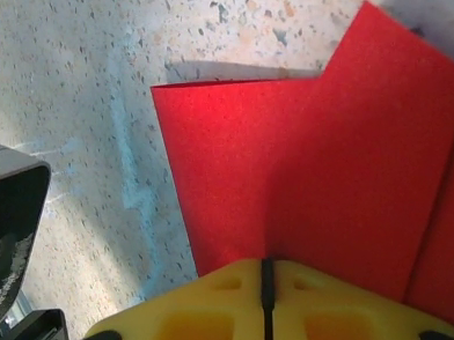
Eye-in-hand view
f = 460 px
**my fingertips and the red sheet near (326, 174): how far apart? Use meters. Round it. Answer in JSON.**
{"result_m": 0.03}

